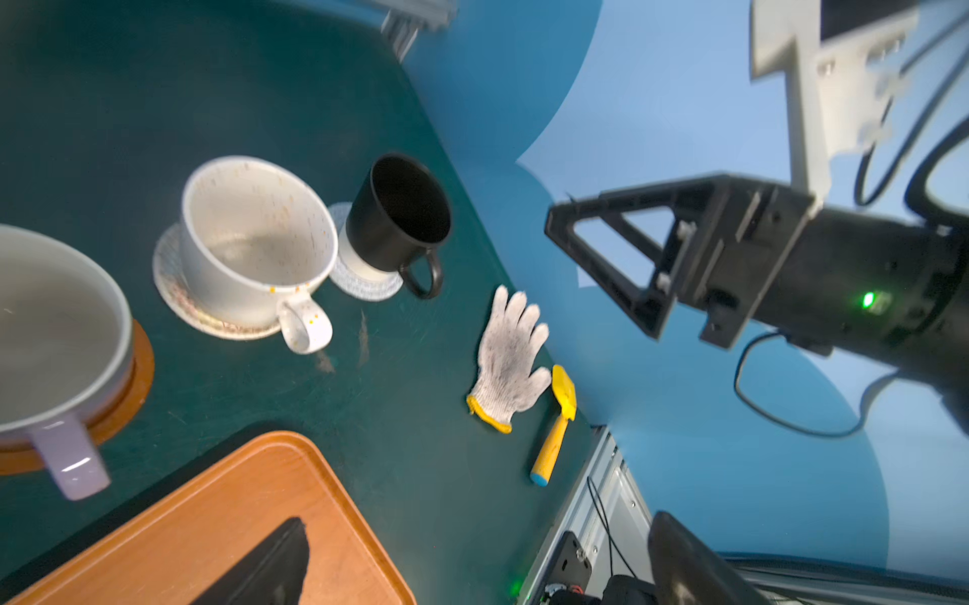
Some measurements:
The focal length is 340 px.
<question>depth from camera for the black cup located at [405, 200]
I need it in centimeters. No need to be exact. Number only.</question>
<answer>35</answer>
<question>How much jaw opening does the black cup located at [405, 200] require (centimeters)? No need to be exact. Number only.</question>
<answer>9</answer>
